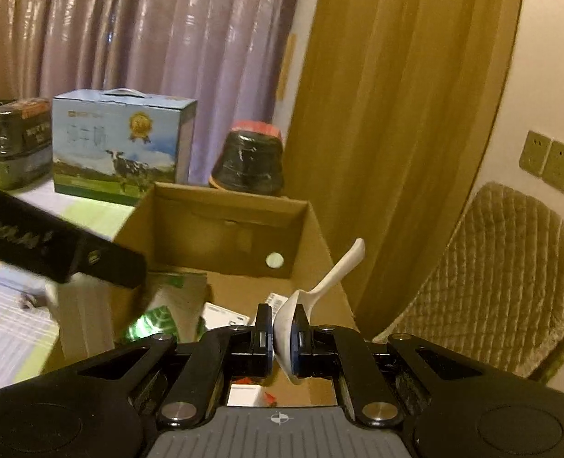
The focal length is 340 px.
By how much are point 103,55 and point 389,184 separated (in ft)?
4.468

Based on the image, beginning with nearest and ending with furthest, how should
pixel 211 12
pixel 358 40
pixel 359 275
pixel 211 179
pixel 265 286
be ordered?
pixel 265 286
pixel 211 179
pixel 358 40
pixel 359 275
pixel 211 12

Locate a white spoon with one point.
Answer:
[325,279]

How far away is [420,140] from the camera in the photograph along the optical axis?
74.7cm

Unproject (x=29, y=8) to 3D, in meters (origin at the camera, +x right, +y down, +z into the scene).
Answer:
(-1.285, -1.128, 1.100)

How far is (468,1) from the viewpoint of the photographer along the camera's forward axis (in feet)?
1.913

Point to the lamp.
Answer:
(81, 316)

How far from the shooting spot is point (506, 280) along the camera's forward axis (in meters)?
0.556

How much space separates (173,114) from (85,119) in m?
0.177

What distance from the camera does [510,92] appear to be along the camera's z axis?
65.8cm

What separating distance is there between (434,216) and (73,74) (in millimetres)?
1664

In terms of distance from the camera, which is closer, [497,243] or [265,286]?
[265,286]

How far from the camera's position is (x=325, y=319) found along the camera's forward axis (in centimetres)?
32.0

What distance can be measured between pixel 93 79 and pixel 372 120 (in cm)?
131.0

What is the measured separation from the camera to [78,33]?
1.227m

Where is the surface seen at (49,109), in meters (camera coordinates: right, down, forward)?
(-0.521, -0.269, 0.604)

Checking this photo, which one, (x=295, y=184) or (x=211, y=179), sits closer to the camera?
(x=211, y=179)

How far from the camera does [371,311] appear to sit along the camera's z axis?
3.230ft

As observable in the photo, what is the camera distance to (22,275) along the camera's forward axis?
1.257 ft
